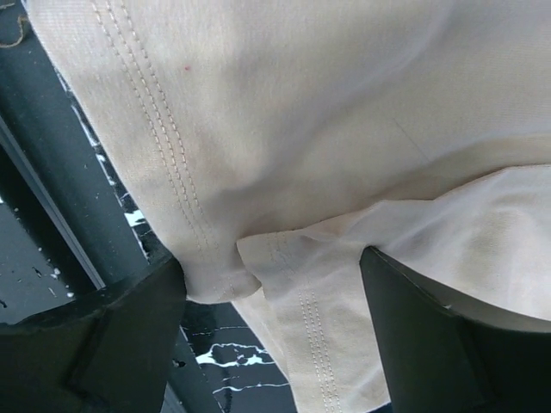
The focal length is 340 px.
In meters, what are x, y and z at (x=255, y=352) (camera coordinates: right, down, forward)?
(-0.014, 0.083, 0.195)

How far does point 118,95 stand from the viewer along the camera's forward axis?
9.5 centimetres

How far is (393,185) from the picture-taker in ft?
0.404

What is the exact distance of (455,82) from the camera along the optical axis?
0.105 m

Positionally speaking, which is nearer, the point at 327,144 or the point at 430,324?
the point at 430,324

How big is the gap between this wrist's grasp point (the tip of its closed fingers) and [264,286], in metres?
0.015

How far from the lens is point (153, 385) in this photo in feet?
0.334

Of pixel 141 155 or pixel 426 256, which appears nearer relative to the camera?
pixel 141 155

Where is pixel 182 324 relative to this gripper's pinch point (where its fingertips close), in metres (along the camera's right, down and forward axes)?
(-0.050, 0.042, 0.032)

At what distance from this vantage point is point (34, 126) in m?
0.124

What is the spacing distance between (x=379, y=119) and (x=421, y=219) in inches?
1.72

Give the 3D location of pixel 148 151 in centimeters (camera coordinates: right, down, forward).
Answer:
(-4.0, -1.8, 10.4)

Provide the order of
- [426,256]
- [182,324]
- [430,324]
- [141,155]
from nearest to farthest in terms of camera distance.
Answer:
[430,324], [141,155], [426,256], [182,324]

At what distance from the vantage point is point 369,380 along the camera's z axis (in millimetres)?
176

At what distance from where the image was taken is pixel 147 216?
0.382 feet

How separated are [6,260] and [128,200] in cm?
6.9

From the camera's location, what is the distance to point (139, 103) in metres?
0.096

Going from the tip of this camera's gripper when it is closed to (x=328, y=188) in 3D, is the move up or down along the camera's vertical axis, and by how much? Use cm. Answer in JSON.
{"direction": "up", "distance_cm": 2.7}

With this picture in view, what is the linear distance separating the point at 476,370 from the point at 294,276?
0.082 metres

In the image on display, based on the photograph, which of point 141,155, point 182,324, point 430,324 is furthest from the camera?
point 182,324

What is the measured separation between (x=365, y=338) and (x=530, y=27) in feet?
0.447

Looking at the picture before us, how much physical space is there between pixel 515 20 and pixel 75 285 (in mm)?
204

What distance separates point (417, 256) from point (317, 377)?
8.3cm

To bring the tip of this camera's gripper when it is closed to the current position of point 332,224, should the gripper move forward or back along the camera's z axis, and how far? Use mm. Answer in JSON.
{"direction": "back", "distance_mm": 24}

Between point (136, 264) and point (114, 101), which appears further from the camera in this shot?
point (136, 264)

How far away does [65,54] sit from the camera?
0.087m

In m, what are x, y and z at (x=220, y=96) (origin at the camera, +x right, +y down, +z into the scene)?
(-0.017, -0.033, 0.097)
